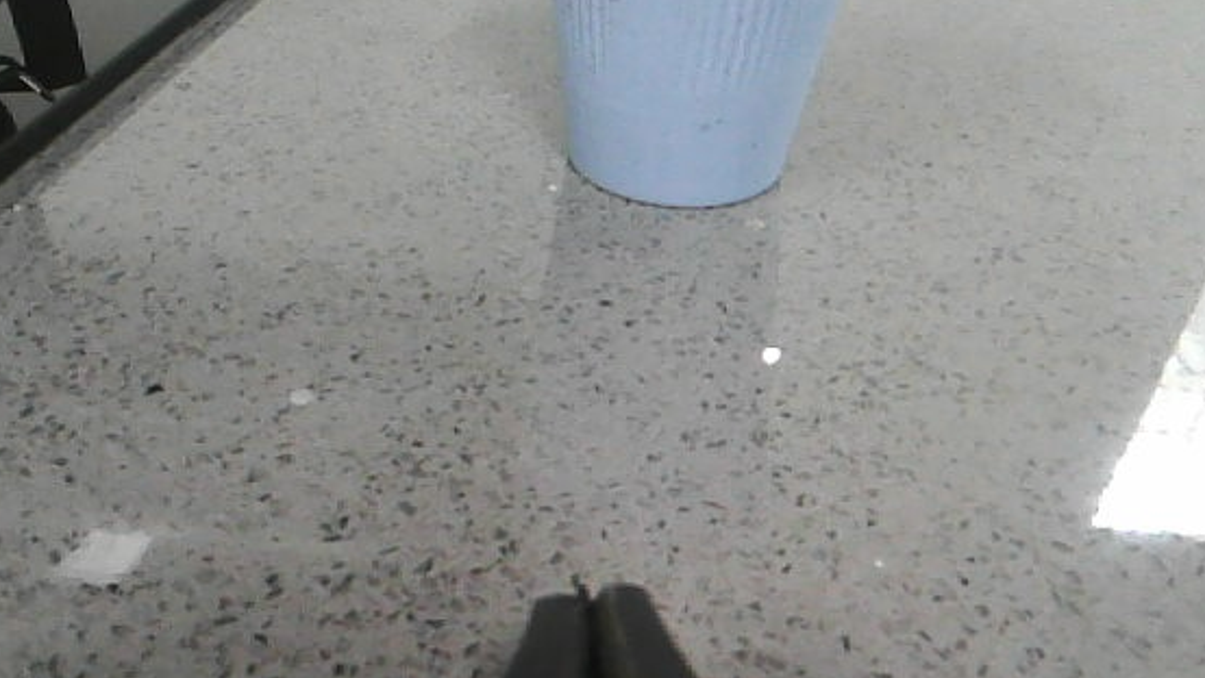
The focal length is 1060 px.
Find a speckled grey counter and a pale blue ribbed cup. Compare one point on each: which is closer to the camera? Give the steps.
Speckled grey counter: at (331, 424), depth ≈ 18.7 cm
Pale blue ribbed cup: at (699, 24), depth ≈ 22.3 cm
Compare the depths: 18.7 < 22.3
Closer to the camera: speckled grey counter
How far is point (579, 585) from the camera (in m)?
0.161
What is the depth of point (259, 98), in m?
0.293
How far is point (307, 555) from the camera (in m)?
0.163
